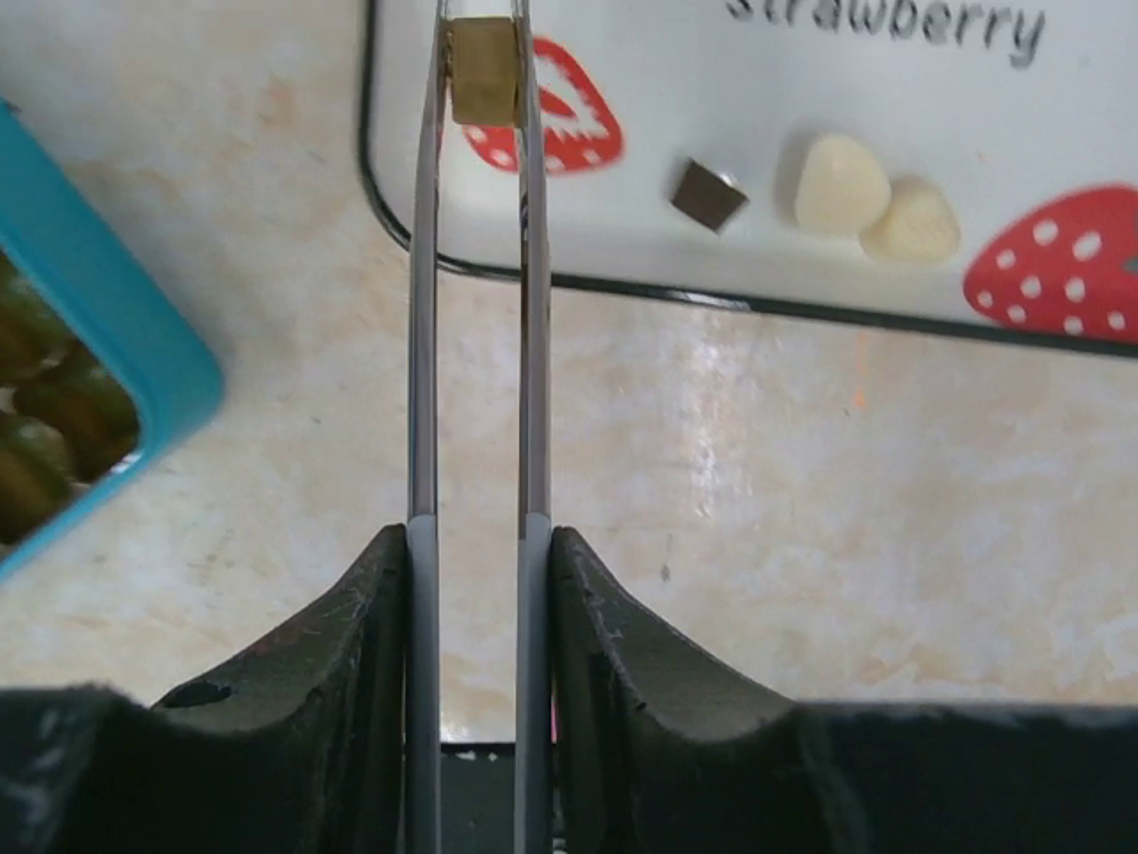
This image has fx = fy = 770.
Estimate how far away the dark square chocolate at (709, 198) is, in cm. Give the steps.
Real span ≈ 2.4 cm
Opposite edges: (677, 178), (735, 214)
Span in pixels = sqrt((735 - 677)^2 + (214 - 178)^2) = 68 px
Depth = focal length * real span / span in pixels = 770 * 2.4 / 68 = 27.2 cm
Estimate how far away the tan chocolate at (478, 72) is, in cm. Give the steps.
Real span ≈ 1.5 cm
Opposite edges: (447, 72), (520, 72)
Span in pixels = 520 - 447 = 73 px
Depth = focal length * real span / span in pixels = 770 * 1.5 / 73 = 15.8 cm
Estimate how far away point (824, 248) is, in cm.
28.4
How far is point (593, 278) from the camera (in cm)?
28.1
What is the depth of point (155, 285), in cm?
30.1
